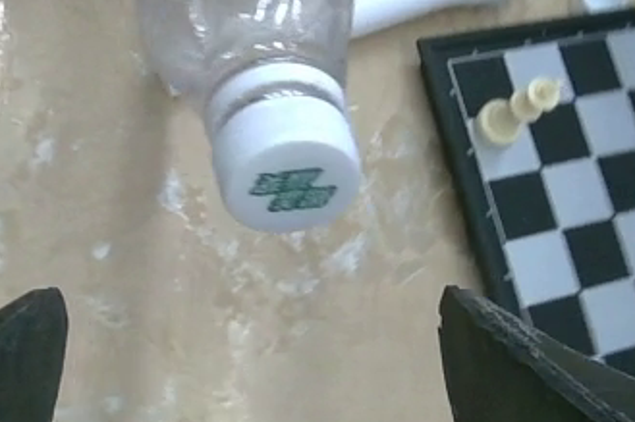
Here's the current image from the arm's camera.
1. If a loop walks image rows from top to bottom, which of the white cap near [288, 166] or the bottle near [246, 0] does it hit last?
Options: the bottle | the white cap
the white cap
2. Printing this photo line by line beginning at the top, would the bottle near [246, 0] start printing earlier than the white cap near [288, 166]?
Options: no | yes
yes
